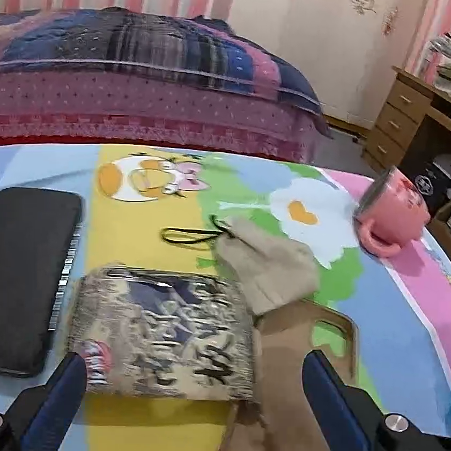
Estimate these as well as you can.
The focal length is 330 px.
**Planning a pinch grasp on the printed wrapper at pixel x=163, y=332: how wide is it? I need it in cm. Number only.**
10.2

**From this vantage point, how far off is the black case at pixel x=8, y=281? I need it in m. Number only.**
0.184

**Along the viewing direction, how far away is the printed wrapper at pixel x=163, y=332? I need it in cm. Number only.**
17.5

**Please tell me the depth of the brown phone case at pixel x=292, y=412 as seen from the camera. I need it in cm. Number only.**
17.7

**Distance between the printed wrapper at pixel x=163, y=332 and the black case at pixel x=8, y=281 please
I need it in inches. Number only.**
4.1

